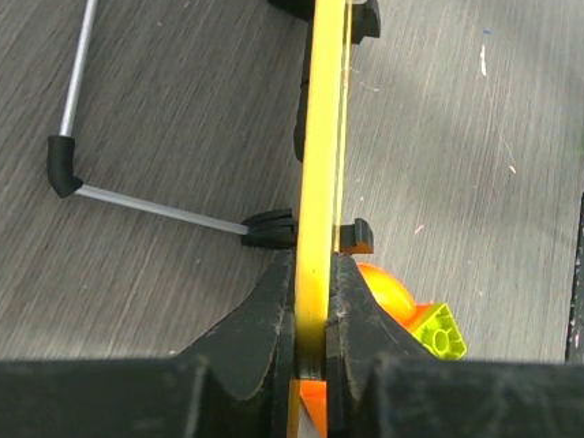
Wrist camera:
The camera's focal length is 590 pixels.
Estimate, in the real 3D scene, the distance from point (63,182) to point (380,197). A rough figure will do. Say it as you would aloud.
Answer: nineteen centimetres
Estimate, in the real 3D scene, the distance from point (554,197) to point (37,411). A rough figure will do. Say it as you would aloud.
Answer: fifty-one centimetres
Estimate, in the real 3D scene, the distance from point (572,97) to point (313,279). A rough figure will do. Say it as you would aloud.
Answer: fifty-one centimetres
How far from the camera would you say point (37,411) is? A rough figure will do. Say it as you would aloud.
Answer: three centimetres
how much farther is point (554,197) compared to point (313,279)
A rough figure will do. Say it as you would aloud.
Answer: thirty-eight centimetres
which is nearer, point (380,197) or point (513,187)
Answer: point (380,197)
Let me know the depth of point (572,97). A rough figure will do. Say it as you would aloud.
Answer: fifty-three centimetres
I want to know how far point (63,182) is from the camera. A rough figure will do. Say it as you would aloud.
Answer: twenty-five centimetres
